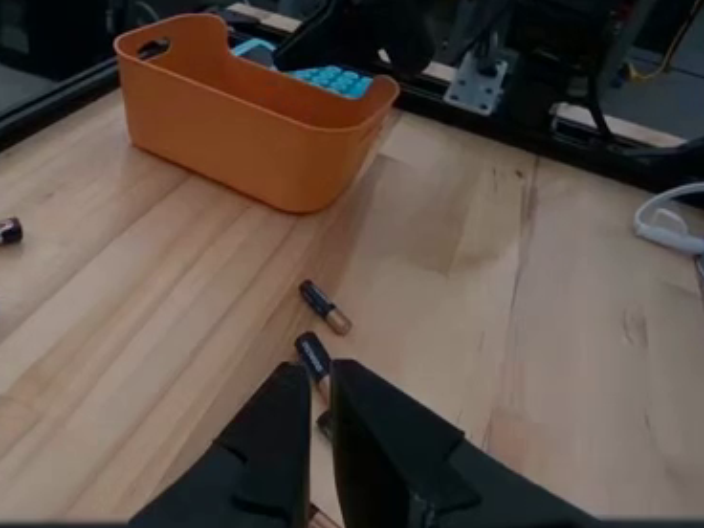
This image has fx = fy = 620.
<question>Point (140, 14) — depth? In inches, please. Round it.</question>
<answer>Roughly 95 inches from the viewpoint.</answer>
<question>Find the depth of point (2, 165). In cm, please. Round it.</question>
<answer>Maybe 42 centimeters.</answer>
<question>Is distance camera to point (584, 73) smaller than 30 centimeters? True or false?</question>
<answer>false</answer>
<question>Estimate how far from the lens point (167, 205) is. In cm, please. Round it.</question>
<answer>It's roughly 44 centimeters from the lens.</answer>
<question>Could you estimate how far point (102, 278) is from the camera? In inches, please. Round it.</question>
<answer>Somewhere near 14 inches.</answer>
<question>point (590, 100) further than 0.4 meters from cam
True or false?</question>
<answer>true</answer>
